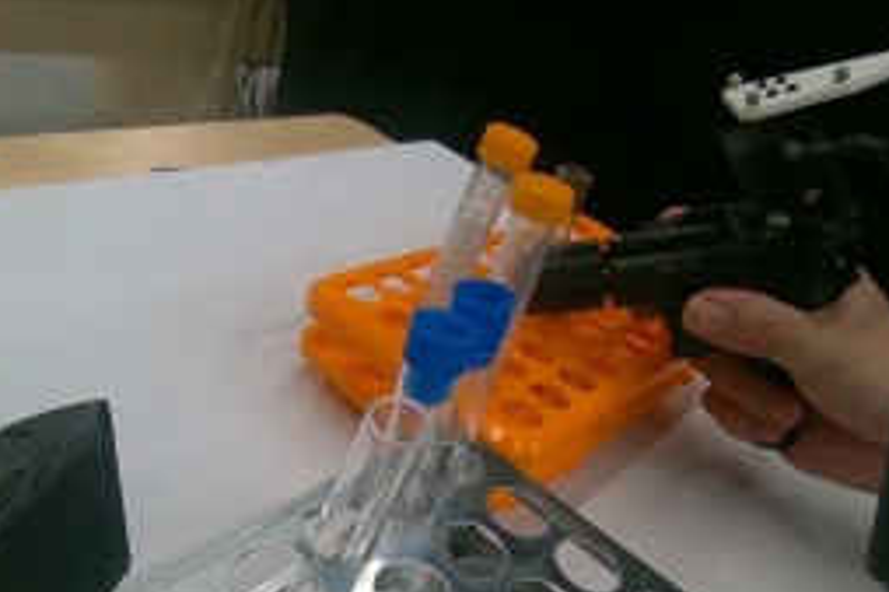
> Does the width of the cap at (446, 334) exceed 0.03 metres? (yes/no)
no
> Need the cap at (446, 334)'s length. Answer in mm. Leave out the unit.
22
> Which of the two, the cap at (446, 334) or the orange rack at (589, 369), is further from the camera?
orange rack
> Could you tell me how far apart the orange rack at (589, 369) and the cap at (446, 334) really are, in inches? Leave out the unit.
7.2
